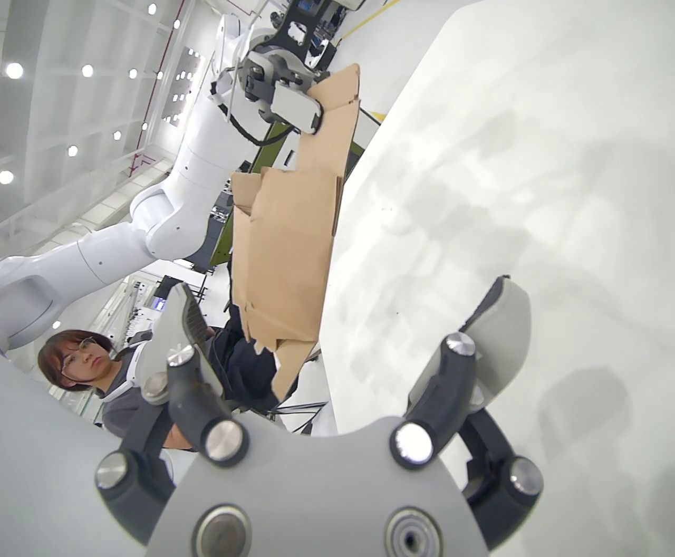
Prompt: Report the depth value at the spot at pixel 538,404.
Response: Its depth is about 6.4 inches.

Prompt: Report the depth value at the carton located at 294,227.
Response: Its depth is about 7.0 inches.

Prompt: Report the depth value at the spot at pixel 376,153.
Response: Its depth is about 19.6 inches.

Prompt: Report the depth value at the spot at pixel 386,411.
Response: Its depth is about 11.0 inches.

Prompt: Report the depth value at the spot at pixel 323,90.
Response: Its depth is about 6.6 inches.

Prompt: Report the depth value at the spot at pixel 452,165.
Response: Its depth is about 12.3 inches.

